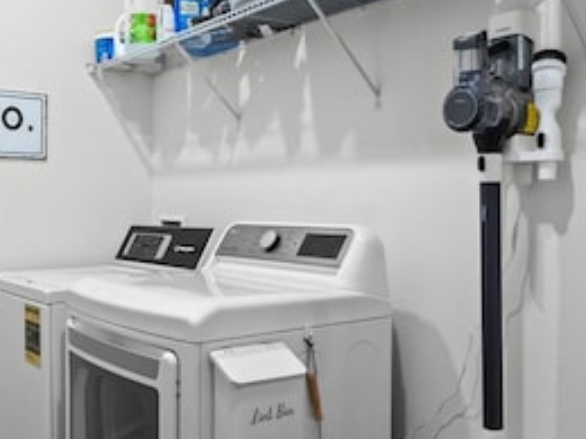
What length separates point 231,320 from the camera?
152 centimetres

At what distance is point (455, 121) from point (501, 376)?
0.60m

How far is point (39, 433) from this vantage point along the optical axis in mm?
2071

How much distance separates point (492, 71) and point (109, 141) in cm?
181

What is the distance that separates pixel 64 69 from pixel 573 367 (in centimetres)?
217

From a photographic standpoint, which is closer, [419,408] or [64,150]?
[419,408]

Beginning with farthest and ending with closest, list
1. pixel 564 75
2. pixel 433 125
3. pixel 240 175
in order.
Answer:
1. pixel 240 175
2. pixel 433 125
3. pixel 564 75

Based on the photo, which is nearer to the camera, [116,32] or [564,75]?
[564,75]

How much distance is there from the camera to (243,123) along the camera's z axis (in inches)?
102

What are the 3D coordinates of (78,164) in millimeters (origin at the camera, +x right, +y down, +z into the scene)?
(-932, -239, 2834)

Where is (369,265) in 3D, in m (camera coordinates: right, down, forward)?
(0.19, 0.12, 1.89)

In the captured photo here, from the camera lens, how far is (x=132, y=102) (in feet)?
9.90

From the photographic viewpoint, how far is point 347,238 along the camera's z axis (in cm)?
191

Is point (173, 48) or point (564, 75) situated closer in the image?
point (564, 75)

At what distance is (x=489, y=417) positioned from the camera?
1.67 m

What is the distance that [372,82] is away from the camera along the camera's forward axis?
210cm

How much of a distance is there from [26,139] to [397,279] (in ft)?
5.23

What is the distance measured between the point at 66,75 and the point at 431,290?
176cm

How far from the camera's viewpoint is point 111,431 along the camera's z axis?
5.88ft

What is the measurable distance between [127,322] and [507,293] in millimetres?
942

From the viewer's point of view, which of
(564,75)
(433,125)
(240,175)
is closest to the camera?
(564,75)

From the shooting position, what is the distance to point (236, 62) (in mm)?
2602

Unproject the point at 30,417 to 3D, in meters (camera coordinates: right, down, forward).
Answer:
(-0.86, 0.64, 2.13)
